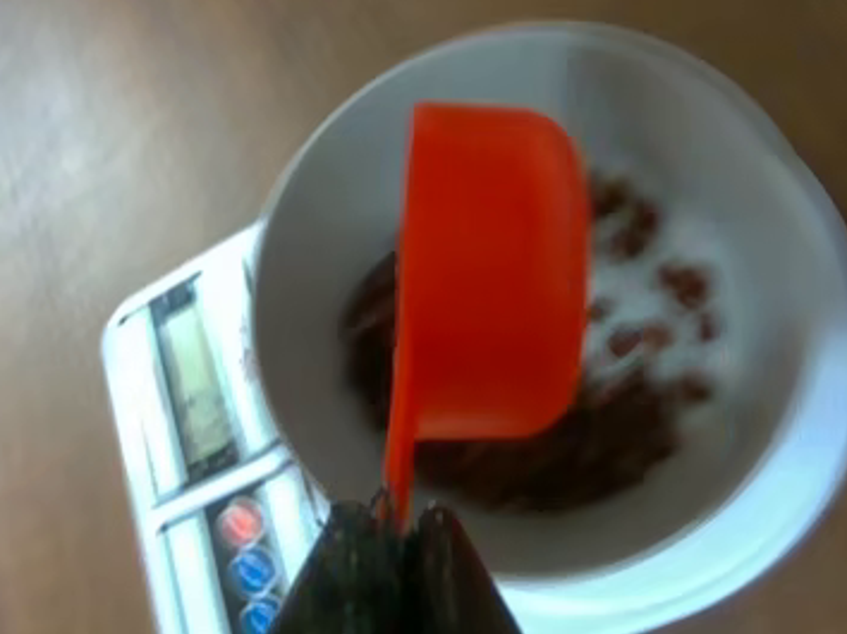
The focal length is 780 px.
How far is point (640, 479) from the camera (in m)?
0.18
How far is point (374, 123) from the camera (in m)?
0.19
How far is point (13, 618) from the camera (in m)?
0.27
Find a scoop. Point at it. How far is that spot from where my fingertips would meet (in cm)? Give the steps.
Where the fingertips would meet: at (405, 545), depth ≈ 9.5 cm
Scoop: at (496, 197), depth ≈ 10.5 cm
Forward = object depth - fingertip depth = 10.5 - 9.5 = 1.0 cm
Right of the fingertips ≈ 1.2 cm
Down from the fingertips ≈ -4.3 cm
Distance = √(forward² + right² + down²) = √(1.0² + 1.2² + (-4.3)²) = 4.6 cm
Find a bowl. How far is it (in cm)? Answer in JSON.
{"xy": [683, 537], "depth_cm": 13.9}
